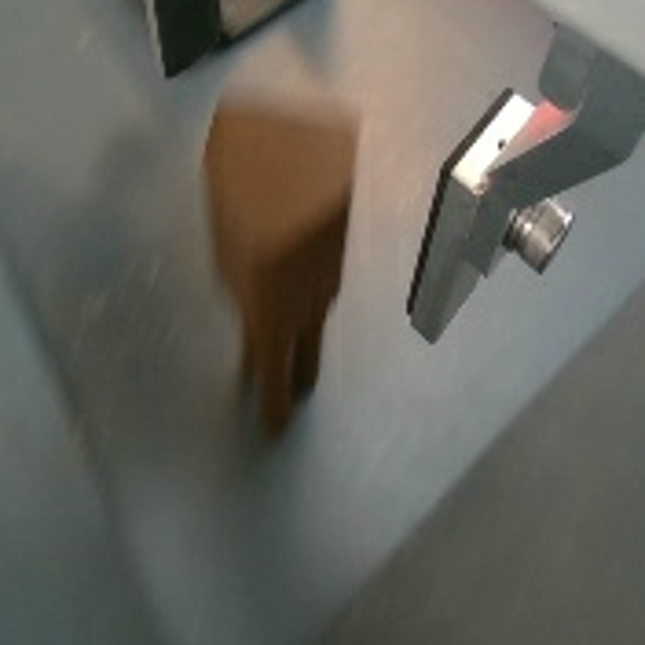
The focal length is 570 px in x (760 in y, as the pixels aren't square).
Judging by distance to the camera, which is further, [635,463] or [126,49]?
[126,49]

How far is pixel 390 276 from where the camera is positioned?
257 millimetres

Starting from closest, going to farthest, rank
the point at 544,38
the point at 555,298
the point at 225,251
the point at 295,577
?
the point at 225,251
the point at 295,577
the point at 555,298
the point at 544,38

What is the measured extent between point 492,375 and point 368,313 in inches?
2.12

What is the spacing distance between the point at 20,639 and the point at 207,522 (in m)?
0.071

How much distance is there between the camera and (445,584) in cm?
18.2

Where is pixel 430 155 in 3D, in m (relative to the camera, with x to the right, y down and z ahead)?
(0.053, -0.062, 0.285)

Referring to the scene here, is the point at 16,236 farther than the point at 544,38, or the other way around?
the point at 544,38

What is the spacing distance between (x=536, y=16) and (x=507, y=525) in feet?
0.788

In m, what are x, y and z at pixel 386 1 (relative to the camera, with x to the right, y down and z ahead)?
(0.038, -0.142, 0.331)

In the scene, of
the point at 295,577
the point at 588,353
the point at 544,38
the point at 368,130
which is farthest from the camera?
the point at 544,38

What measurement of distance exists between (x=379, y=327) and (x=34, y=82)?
0.211 meters

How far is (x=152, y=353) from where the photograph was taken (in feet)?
0.772

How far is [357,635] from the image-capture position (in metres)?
0.183

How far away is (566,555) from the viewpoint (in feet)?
0.552

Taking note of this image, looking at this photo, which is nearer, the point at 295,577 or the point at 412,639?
the point at 412,639

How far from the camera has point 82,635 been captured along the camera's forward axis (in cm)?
16.8

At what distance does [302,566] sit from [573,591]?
0.290 feet

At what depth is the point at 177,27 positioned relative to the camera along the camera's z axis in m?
0.137

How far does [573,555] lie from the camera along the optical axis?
0.549 ft

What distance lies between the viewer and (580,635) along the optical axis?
5.84 inches

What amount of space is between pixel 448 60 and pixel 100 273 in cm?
20.2

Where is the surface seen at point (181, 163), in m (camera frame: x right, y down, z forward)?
(-0.070, -0.059, 0.275)
